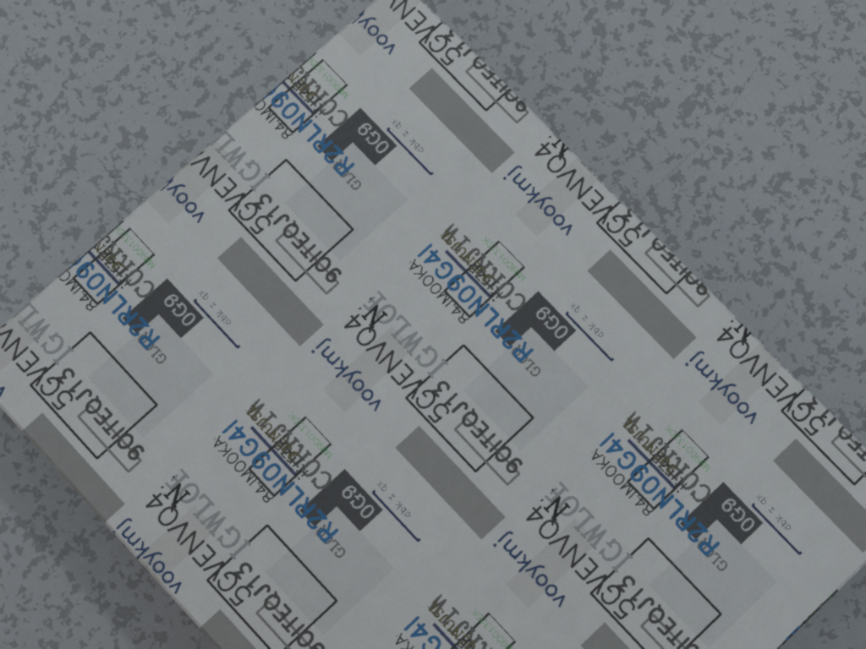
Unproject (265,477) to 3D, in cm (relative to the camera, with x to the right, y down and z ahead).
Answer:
(-4.7, 4.3, 53.9)

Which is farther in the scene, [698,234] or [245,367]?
[698,234]

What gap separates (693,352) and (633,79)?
0.097m

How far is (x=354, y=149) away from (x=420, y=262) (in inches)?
1.52

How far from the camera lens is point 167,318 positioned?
0.548 m

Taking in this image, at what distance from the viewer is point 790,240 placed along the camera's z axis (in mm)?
585

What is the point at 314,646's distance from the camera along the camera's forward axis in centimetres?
52.9

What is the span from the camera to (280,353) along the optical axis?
1.791ft

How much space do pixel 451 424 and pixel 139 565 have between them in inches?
4.03

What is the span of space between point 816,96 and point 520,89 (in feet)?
0.300

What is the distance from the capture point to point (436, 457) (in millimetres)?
540

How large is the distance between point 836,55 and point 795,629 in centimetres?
18.2

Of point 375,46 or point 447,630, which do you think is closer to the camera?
point 447,630

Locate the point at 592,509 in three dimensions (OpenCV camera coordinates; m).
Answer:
(0.045, 0.052, 0.537)

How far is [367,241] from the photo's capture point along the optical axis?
1.814ft

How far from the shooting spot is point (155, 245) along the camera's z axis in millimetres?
552

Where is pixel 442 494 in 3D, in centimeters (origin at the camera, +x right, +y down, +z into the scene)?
(0.3, 4.8, 53.8)

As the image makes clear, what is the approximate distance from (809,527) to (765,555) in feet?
0.048

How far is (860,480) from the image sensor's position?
53.9 centimetres

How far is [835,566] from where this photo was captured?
53.4 centimetres

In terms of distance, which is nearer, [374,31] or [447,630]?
[447,630]
